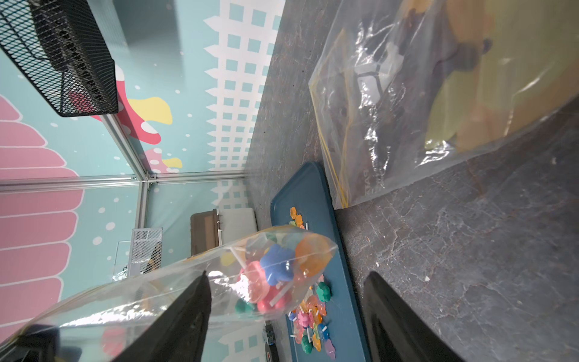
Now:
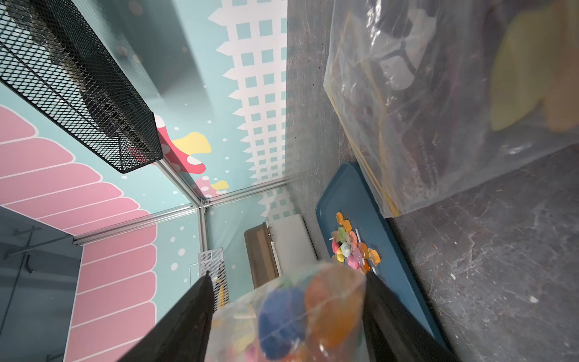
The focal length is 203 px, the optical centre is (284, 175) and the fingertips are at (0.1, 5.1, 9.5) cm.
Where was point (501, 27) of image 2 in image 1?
[442, 77]
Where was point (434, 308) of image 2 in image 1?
[358, 292]
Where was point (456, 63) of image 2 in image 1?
[410, 95]
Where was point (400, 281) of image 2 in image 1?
[336, 269]
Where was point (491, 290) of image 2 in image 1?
[402, 274]
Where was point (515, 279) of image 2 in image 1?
[419, 264]
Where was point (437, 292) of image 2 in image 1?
[362, 278]
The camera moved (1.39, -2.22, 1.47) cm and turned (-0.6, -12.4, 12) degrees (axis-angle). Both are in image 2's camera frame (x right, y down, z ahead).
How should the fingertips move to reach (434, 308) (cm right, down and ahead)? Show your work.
In image 1: (358, 292)
Lens distortion: small
Corrected for the turn = (358, 292) rotated by (0.6, 12.4, -12) degrees = (439, 279)
Disparity in y = 279 - 308 = -29 px
Pixels from centre = 279 - 175 = 104 px
Depth = (focal length * move down - pixels from centre * move ahead) / disparity = (203 * (-2.22) - 104 * 1.47) / (-29) = (-450.66 - 152.88) / (-29) = -603.54 / (-29) = 20.8 cm
Right of the camera: about 15.4 cm
Down from the camera: about 12.8 cm
From the fingertips = (right, down, depth) - fingertips = (15.4, 12.8, 20.8) - (0.1, 5.1, 9.5) = (15.3, 7.7, 11.3) cm
Would the fingertips close on that exact spot? no
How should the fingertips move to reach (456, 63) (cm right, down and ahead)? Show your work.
In image 1: (410, 95)
Lens distortion: small
Corrected for the turn = (410, 95) rotated by (0.6, 12.4, -12) degrees = (457, 44)
Disparity in y = 44 - 63 = -19 px
Pixels from centre = 44 - 175 = -131 px
Depth = (focal length * move down - pixels from centre * move ahead) / disparity = (203 * (-2.22) - (-131) * 1.47) / (-19) = (-450.66 - (-192.57)) / (-19) = -258.09 / (-19) = 13.6 cm
Right of the camera: about 11.6 cm
Down from the camera: about -7.0 cm
From the fingertips = (right, down, depth) - fingertips = (11.6, -7.0, 13.6) - (0.1, 5.1, 9.5) = (11.5, -12.1, 4.1) cm
Would the fingertips close on that exact spot? no
